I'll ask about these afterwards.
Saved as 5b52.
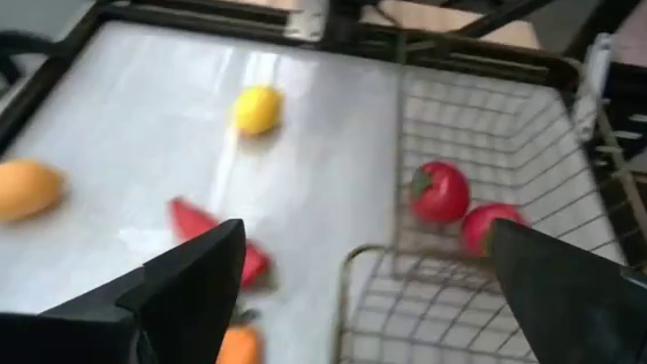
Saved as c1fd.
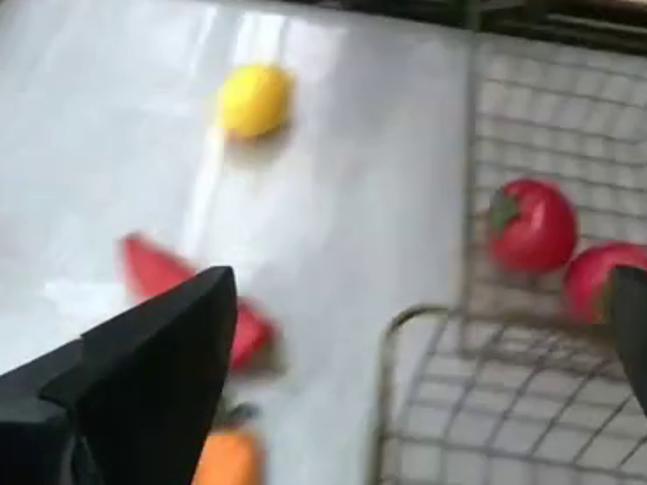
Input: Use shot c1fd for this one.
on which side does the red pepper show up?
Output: Left.
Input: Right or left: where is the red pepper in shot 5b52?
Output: Left.
